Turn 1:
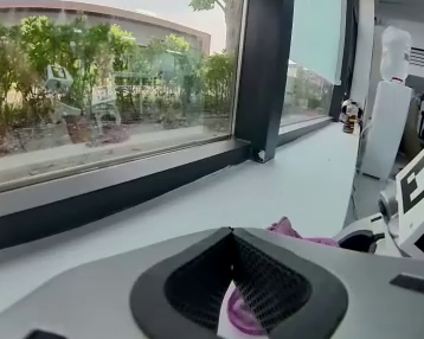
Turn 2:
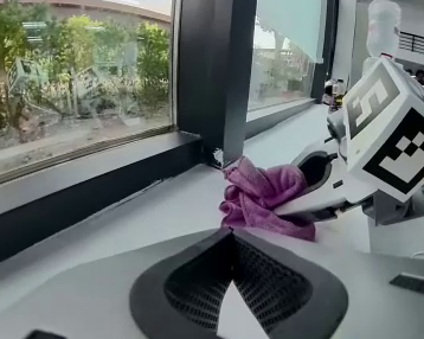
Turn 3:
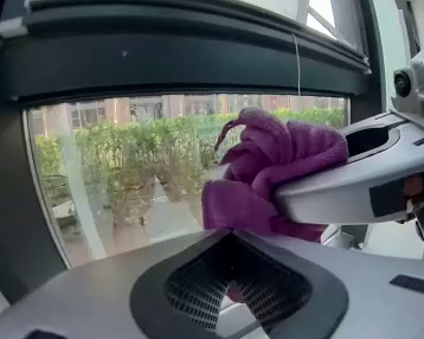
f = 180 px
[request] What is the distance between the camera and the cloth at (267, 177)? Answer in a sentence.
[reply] In this image, the depth of the cloth at (267, 177) is roughly 10.8 cm.
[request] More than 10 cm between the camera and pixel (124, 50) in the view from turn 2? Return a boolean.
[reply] True
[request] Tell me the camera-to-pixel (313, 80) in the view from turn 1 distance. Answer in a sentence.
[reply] The distance from the camera to pixel (313, 80) in the view from turn 1 is 94.5 cm.
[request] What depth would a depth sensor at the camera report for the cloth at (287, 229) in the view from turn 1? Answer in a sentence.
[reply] Seen from the camera, the cloth at (287, 229) in the view from turn 1 lies at a depth of 18.3 cm.
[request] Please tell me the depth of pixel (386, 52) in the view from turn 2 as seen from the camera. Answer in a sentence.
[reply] The z-distance from the camera to pixel (386, 52) in the view from turn 2 is 76.3 cm.
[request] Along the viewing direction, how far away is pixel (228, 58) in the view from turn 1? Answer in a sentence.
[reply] The z-distance from the camera to pixel (228, 58) in the view from turn 1 is 44.3 cm.
